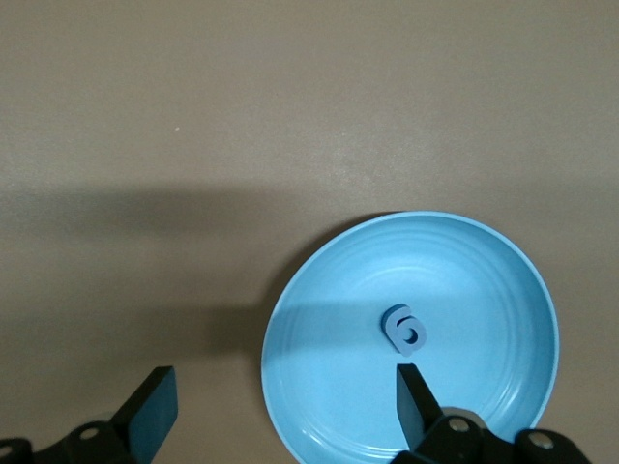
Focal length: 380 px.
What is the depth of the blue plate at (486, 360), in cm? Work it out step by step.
Actual size ≈ 19.1 cm
Edge pixels: (262, 360), (553, 309)
Size in pixels = √((553 - 262)² + (360 - 309)²) = 295 px
Distance from the camera = focal length · actual size / size in pixels = 380 · 19.1 / 295 = 24.6 cm
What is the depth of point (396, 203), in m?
0.25
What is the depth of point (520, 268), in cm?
24.3
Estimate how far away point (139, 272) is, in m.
0.24
